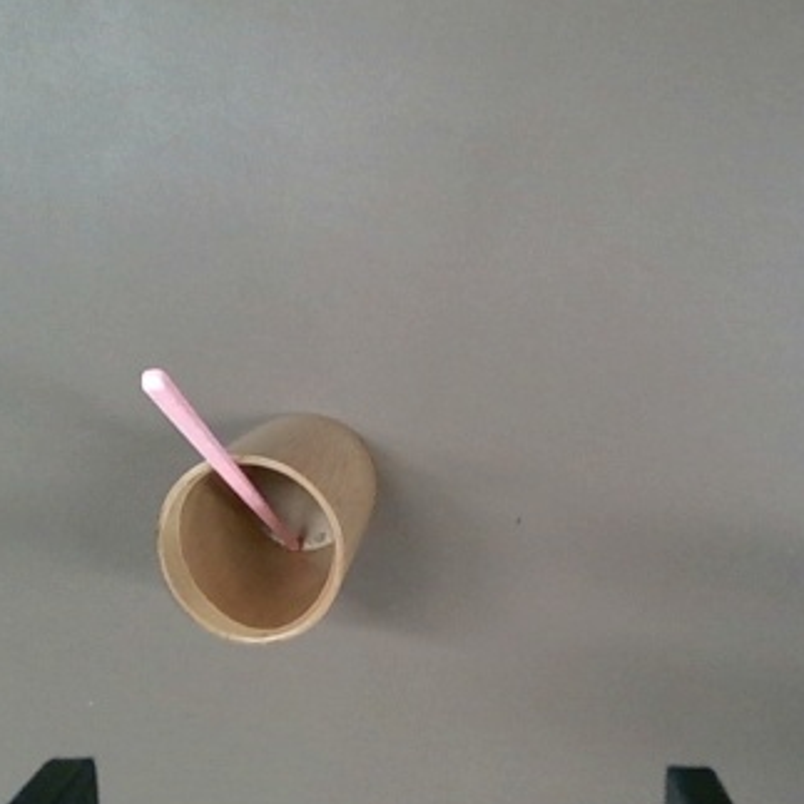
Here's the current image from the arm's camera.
If this image were rotated 180 degrees, which side of the wooden cup at (257, 593) would the gripper be on, left or right? -> left
Suppose the photo is turned upside down. Does the pink chopstick at (168, 397) end up nearer the bottom than the wooden cup at (257, 593)? -> yes
